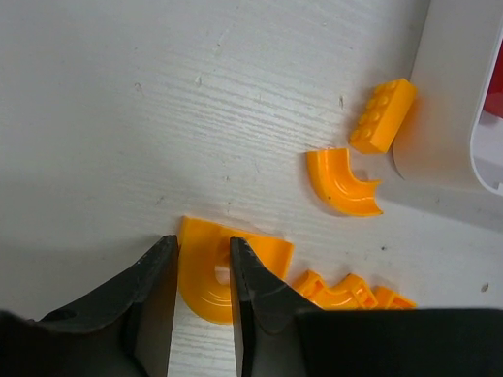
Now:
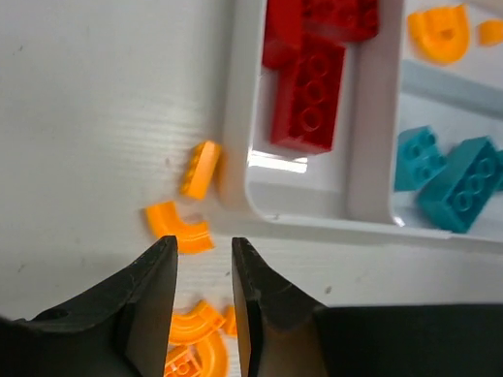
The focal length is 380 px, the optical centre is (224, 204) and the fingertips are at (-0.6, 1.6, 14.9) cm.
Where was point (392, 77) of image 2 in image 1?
out of view
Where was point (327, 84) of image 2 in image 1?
out of view
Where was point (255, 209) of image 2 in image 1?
[477, 171]
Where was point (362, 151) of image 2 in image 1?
out of view
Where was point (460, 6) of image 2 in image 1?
out of view
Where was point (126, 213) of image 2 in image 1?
[287, 155]
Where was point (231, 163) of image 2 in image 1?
[427, 112]
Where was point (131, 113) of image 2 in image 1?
[302, 35]
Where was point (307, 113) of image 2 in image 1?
out of view
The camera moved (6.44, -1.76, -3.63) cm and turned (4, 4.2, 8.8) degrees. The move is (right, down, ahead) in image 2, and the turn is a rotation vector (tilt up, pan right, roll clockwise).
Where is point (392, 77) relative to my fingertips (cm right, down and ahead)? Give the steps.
Match in image 1: out of view, so can't triangulate
Depth ≈ 21.9 cm
Right of the camera = (x - centre x) × depth / focal length = (392 - 224) × 21.9 / 380 = 9.7 cm
Down from the camera = (y - centre y) × depth / focal length = (77 - 204) × 21.9 / 380 = -7.3 cm
Offset = (right, down, depth) - fingertips = (9.7, -7.3, 21.9) - (-0.6, 1.6, 14.9) = (10.3, -8.9, 7.0) cm
Is that point where the fingertips would close? no
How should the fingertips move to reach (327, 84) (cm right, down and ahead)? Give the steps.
Match in image 1: out of view, so can't triangulate
Depth ≈ 21.9 cm
Right of the camera = (x - centre x) × depth / focal length = (327 - 224) × 21.9 / 380 = 5.9 cm
Down from the camera = (y - centre y) × depth / focal length = (84 - 204) × 21.9 / 380 = -6.9 cm
Offset = (right, down, depth) - fingertips = (5.9, -6.9, 21.9) - (-0.6, 1.6, 14.9) = (6.5, -8.5, 7.0) cm
Is that point where the fingertips would close? no
